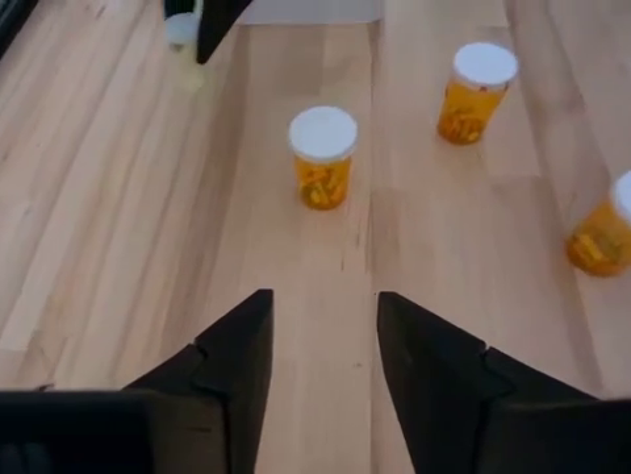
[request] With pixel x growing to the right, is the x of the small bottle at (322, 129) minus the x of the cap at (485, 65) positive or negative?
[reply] Negative.
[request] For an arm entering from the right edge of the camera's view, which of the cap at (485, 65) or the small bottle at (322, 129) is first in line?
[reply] The cap.
